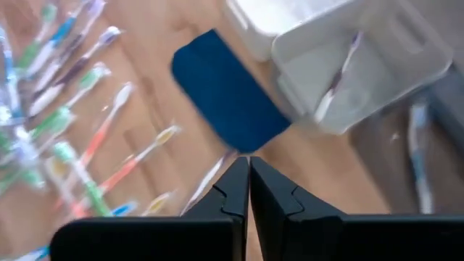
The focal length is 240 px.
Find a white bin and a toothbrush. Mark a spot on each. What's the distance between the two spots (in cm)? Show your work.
White bin: pixel (402, 59), depth ≈ 33.7 cm
Toothbrush: pixel (47, 94), depth ≈ 34.1 cm
Gap in the image plane ≈ 51.7 cm
Depth gap = 34.1 - 33.7 = 0.4 cm
Total distance = √(gap in the image plane² + depth gap²) = √(51.7² + 0.4²) = 51.7 cm
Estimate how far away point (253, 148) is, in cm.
32.8
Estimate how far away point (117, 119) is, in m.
0.337
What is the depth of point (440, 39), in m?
0.291
